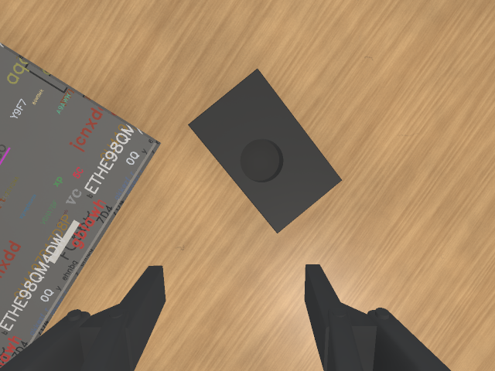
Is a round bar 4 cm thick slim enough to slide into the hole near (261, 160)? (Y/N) N
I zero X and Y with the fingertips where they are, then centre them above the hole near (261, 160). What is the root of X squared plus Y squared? around 6 cm
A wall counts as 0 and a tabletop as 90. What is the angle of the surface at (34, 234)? around 90°
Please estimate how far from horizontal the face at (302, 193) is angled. around 0°
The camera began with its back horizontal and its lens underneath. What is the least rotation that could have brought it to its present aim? around 9°
